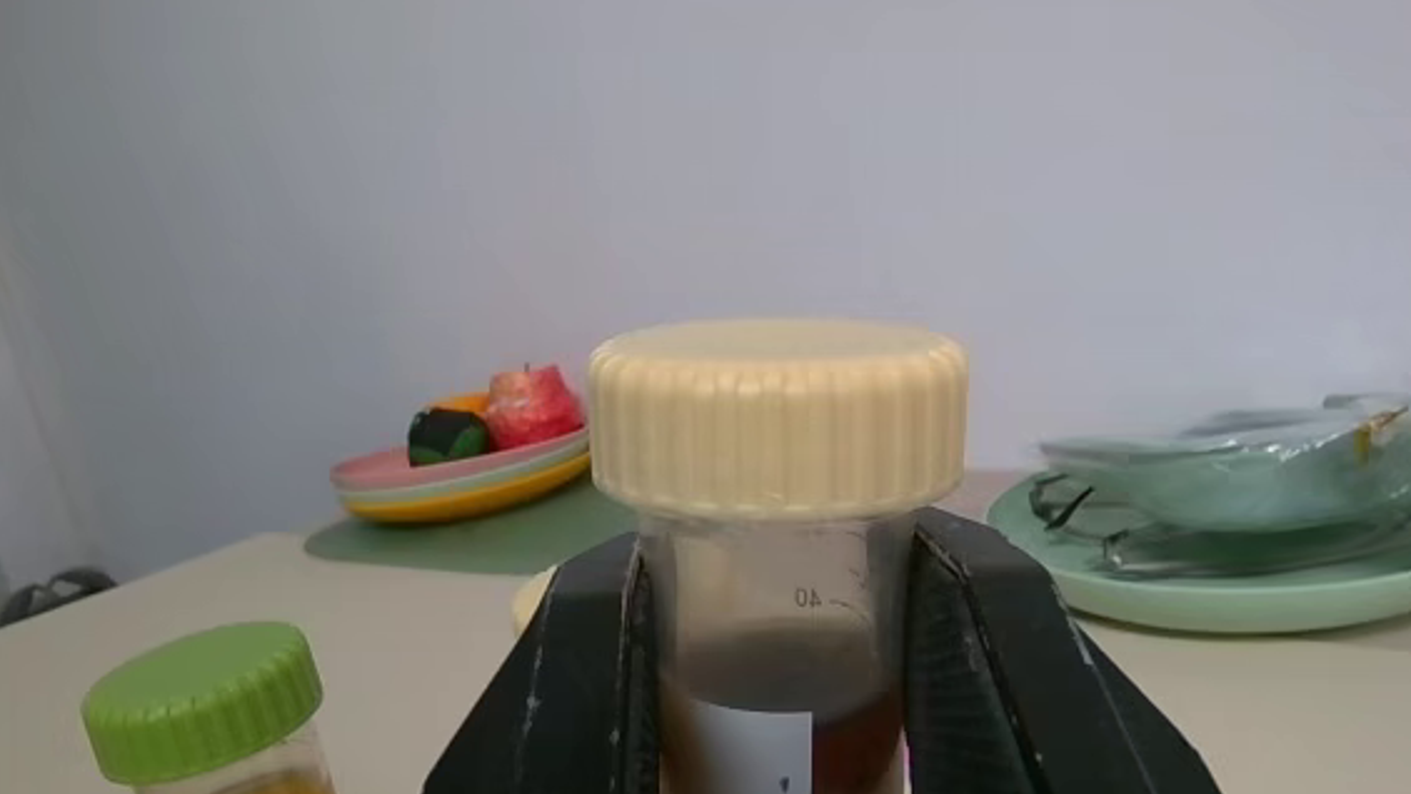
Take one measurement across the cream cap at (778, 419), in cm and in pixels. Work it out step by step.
True span ≈ 3.0 cm
Edge pixels: (590, 419), (965, 419)
Apparent span = 965 - 590 = 375 px
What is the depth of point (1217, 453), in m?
0.355
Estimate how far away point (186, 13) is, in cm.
85.3
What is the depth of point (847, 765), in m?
0.086
